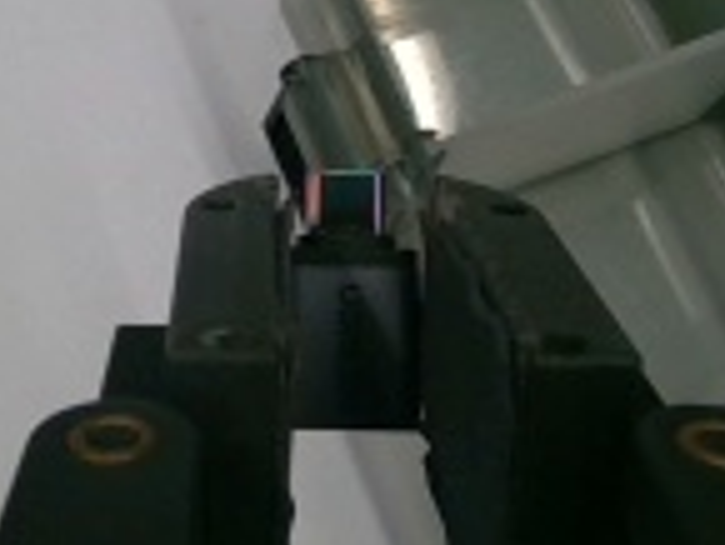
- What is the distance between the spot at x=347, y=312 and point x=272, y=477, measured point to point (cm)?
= 1.9
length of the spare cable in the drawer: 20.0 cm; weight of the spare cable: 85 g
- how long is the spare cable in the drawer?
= 20.0 cm
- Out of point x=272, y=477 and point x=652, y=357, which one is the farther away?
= point x=652, y=357
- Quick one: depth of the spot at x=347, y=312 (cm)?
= 8.9
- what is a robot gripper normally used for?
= grabbing and holding things
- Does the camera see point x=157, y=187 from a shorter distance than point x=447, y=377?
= no
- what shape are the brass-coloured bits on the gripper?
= they're round, like little rings.
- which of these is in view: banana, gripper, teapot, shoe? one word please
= gripper
